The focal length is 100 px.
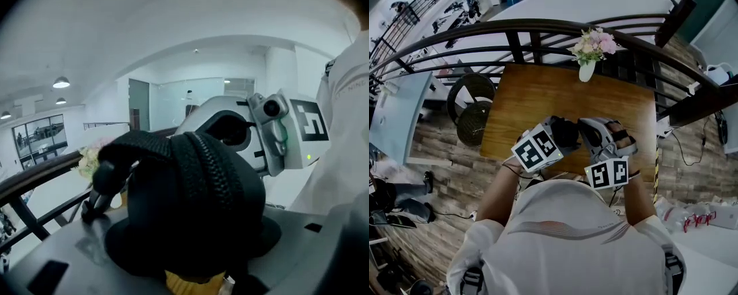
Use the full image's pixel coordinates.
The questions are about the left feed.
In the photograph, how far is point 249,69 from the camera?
2140 mm

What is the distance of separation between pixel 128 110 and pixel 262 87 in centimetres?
400.7

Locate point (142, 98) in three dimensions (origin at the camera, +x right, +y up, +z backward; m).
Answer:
(-1.502, 1.751, -3.342)

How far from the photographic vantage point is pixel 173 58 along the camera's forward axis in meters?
2.95

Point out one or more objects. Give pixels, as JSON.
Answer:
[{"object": "zipper", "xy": [216, 171]}]

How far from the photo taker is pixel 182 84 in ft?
10.58

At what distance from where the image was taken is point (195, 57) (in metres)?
2.65

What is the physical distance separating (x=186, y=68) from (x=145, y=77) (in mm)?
1466

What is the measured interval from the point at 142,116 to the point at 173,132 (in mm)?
3037

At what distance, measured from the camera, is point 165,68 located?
10.604ft

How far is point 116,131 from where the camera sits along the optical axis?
192.2 centimetres

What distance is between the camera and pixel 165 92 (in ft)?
11.85

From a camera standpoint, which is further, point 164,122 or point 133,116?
point 164,122

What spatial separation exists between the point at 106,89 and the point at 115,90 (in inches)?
23.68

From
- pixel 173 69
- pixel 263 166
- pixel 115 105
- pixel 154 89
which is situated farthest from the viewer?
pixel 154 89

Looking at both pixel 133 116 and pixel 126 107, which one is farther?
pixel 126 107

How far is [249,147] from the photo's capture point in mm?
116

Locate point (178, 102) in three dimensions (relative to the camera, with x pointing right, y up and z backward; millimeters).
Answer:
(-230, 1614, -3482)
